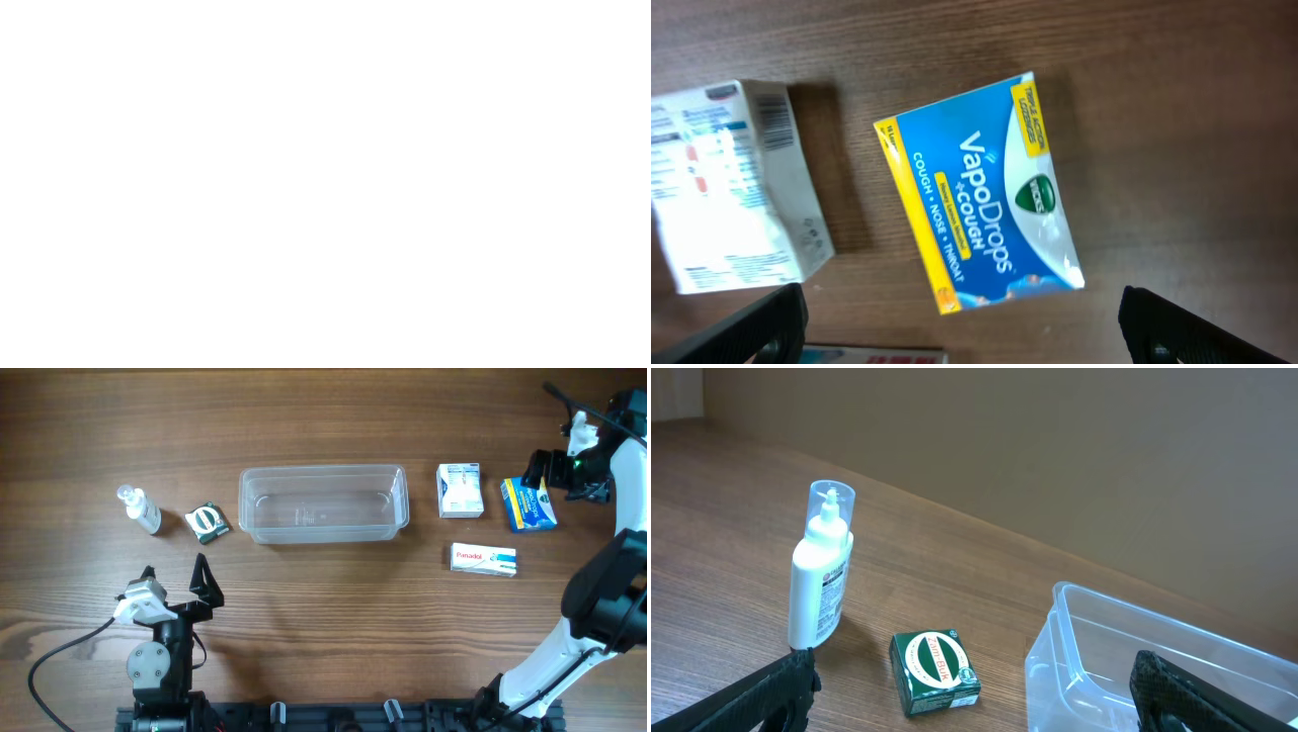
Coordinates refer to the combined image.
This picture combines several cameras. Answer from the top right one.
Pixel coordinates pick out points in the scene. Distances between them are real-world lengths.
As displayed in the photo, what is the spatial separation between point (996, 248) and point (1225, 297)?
0.478 feet

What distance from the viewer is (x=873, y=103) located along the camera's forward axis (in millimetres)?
188

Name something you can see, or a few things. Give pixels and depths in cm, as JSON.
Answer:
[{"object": "blue cough-drop box", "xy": [980, 192], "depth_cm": 16.3}]

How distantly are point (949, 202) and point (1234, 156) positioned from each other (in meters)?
0.156

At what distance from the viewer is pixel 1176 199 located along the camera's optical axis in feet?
0.606

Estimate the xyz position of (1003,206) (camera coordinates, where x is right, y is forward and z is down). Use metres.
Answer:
(0.016, 0.163, 0.013)

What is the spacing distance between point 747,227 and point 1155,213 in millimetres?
221

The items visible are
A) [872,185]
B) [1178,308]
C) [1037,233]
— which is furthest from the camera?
[872,185]

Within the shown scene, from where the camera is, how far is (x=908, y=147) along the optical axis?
0.533 feet

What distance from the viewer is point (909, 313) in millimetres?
216

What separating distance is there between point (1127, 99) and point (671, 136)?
0.762ft

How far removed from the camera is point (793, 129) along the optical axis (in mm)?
188

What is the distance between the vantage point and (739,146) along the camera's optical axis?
156mm

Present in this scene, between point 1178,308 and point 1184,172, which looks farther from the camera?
point 1184,172

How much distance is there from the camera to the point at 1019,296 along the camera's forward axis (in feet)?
0.581

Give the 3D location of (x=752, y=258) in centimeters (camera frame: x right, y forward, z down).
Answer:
(-11.5, 17.1, 4.1)

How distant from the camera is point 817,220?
19.6 centimetres

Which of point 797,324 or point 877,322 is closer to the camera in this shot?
point 797,324
